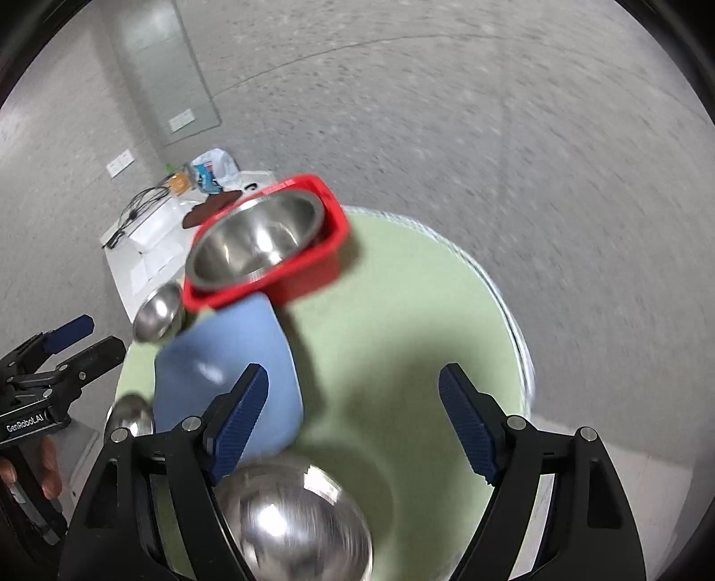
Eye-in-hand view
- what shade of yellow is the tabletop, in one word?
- green
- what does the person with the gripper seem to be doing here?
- they seem to be handling or sorting kitchenware on a table with hand-held grippers.
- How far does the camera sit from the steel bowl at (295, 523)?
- Approximately 14.5 cm
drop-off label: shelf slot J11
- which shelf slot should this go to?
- it should go to shelf slot J11.
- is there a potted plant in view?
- no, there isn't
